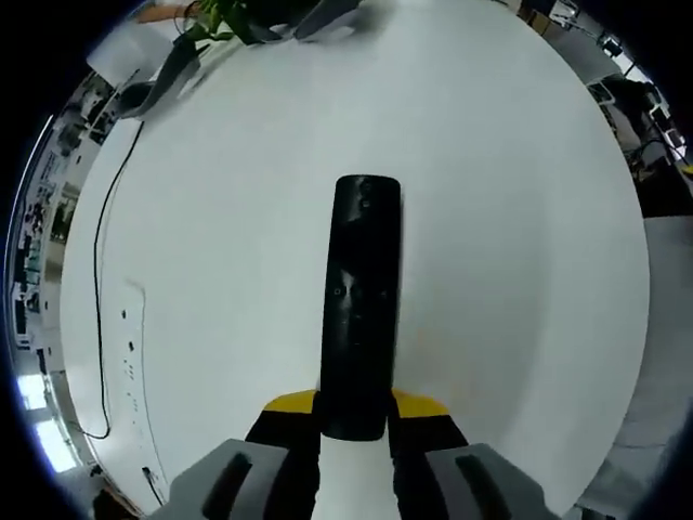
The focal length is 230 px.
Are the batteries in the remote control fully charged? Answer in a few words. Can't tell from the photo.
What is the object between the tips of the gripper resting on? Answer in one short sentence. The black remote is resting on a white table.
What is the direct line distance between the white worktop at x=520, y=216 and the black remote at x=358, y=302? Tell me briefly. 13.0 cm or so.
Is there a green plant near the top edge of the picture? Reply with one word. Yes
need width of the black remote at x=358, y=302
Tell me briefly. Around 3.6 cm across.
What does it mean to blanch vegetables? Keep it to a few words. Boil briefly, then cool in ice water.
